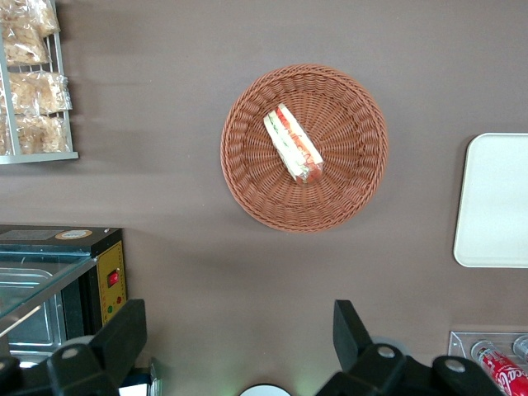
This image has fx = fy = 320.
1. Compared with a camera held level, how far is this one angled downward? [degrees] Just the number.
79
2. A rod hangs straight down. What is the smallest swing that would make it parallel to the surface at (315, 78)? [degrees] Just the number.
31
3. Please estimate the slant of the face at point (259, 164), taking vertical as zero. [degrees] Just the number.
90
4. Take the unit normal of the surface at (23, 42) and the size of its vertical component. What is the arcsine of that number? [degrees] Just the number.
54
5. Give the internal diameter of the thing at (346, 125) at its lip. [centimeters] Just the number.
27.5
